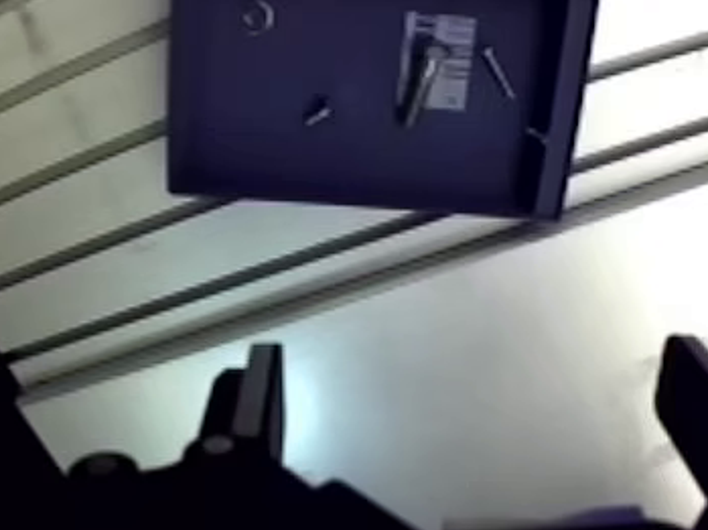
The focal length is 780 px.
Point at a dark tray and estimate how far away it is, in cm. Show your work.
Location: (477, 161)
Edge pixels: (170, 69), (581, 98)
Apparent size = √((581 - 170)² + (98 - 69)²) = 412 px
Physical size ≈ 20.9 cm
Distance from the camera = focal length × physical size / apparent size = 780 × 20.9 / 412 = 39.6 cm
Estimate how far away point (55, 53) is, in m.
0.391
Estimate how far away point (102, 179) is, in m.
0.425
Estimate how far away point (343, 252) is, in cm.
44.8
